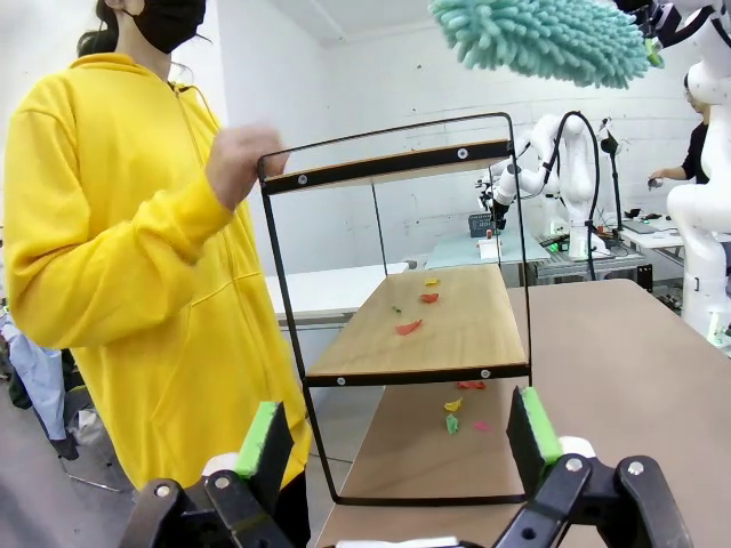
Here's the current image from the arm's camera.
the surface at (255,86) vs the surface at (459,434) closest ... The surface at (459,434)
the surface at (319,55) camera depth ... 310 centimetres
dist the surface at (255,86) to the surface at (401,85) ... 158 centimetres
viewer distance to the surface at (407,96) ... 323 centimetres
